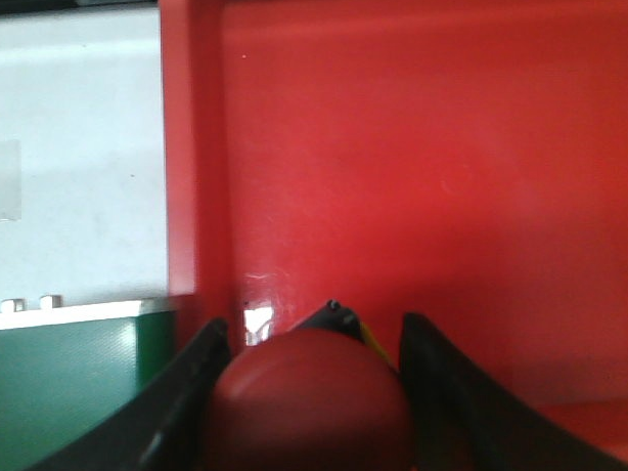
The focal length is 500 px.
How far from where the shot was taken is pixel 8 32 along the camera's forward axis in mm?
264

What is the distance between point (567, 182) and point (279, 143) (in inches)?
5.69

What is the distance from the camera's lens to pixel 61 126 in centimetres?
25.7

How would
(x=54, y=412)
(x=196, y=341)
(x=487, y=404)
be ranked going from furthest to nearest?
1. (x=54, y=412)
2. (x=196, y=341)
3. (x=487, y=404)

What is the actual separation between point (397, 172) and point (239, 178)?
0.079 meters

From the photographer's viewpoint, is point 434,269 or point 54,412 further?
point 434,269

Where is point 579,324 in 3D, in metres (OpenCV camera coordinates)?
(0.123, 0.041, 0.237)

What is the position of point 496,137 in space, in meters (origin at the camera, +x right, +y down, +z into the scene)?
(0.092, -0.049, 0.255)

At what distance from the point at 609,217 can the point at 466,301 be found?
0.269 feet

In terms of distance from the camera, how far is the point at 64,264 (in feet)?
0.815

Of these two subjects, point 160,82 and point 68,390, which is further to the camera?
point 160,82

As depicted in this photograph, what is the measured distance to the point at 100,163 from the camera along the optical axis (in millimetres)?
254

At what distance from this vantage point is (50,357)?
0.574ft

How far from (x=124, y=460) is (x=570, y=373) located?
22.0 centimetres

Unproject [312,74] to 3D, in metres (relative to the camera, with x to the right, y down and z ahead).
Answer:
(-0.001, -0.084, 0.260)

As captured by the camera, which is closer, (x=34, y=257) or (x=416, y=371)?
(x=416, y=371)

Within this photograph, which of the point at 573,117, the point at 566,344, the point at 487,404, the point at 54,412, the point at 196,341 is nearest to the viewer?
the point at 487,404

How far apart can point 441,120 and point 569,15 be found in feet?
0.291

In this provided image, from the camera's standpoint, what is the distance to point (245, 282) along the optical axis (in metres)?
0.244

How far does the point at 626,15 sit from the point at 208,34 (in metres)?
0.217

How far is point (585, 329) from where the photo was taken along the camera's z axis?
9.32 inches

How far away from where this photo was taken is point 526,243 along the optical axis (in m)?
0.247

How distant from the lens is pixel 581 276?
24.3 cm
